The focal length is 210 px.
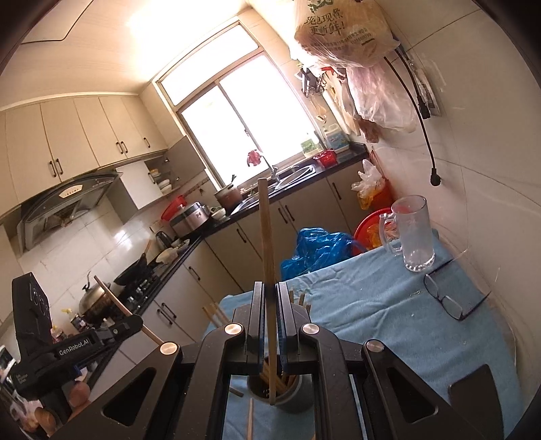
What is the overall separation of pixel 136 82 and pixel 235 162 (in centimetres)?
154.0

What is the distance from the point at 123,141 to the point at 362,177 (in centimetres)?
188.7

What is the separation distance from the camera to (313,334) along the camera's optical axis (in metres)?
0.074

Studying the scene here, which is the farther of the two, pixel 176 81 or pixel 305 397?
pixel 176 81

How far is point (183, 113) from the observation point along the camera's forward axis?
184.9 cm

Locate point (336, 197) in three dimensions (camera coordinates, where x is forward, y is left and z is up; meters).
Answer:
(1.355, -0.479, 0.253)

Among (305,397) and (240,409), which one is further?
(240,409)

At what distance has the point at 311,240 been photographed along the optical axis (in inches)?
35.91

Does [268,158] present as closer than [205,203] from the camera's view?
Yes

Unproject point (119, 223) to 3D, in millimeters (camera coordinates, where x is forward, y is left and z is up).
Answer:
(1525, 1316, 97)

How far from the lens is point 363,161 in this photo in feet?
3.344

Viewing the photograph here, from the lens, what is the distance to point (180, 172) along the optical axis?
202.8 centimetres

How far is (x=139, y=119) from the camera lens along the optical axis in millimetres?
1619

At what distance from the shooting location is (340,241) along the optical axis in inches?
29.14

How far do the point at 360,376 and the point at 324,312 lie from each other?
0.409 metres

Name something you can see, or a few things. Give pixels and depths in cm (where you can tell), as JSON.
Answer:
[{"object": "glass mug", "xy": [413, 233]}, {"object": "grey holder", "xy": [293, 396], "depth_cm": 22.3}]

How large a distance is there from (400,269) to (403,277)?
0.087 ft

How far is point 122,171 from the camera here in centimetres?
138.0
